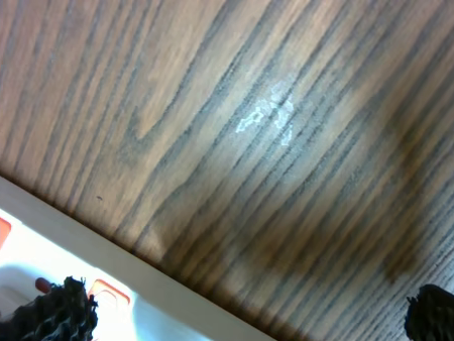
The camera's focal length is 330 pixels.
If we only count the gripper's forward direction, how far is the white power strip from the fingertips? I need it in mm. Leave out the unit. 27
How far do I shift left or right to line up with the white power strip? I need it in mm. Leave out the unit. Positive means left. 91
